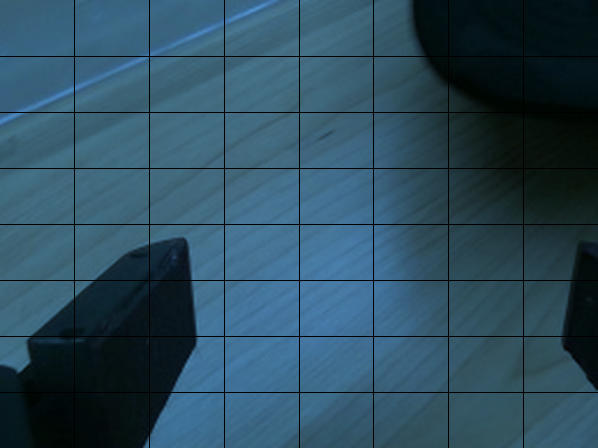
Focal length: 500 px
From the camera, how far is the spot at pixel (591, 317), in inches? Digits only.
3.4
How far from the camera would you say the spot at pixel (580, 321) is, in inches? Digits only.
3.5
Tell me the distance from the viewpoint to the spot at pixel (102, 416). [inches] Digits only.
2.7
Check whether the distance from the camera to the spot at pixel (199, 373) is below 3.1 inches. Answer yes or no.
No
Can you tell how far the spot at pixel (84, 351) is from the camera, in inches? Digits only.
2.6
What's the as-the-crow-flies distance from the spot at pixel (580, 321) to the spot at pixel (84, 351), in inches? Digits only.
3.3
